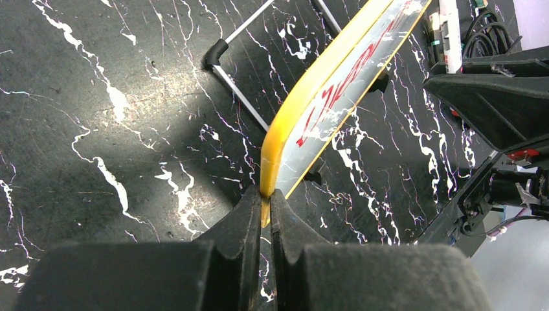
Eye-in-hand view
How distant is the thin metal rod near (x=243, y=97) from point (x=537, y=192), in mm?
499 mm
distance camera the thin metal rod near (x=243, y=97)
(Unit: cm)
27.1 cm
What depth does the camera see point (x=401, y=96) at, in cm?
38.8 cm
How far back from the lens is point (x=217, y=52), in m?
0.255 m
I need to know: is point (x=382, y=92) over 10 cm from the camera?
yes
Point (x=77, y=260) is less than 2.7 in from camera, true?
yes
